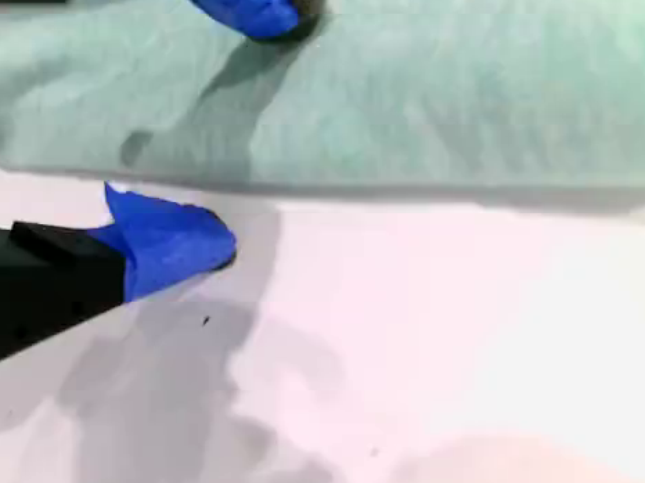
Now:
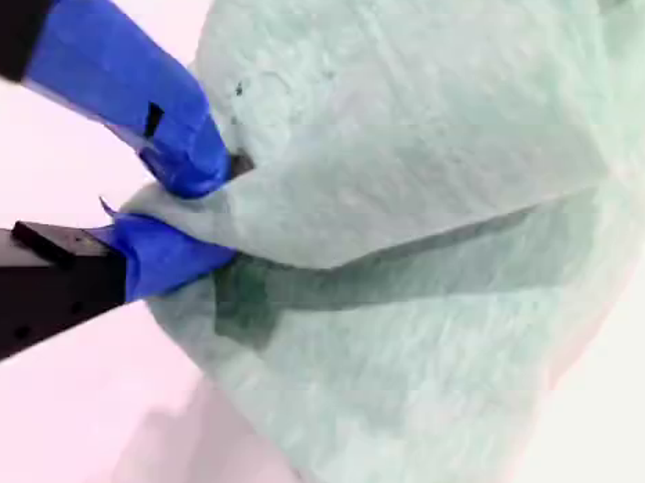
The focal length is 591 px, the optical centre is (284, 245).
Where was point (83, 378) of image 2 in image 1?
out of view
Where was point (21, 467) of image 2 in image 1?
out of view
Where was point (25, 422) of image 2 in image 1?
out of view
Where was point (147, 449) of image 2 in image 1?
out of view
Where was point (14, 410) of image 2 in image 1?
out of view
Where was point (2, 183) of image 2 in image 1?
out of view
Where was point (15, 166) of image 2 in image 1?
out of view
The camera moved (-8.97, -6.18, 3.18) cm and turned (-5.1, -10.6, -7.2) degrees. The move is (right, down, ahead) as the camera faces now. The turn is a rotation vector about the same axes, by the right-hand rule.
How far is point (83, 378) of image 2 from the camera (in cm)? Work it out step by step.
Match in image 1: out of view, so can't triangulate
Estimated depth: about 23.0 cm
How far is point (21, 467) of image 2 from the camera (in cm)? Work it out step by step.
Match in image 1: out of view, so can't triangulate
Estimated depth: about 23.4 cm
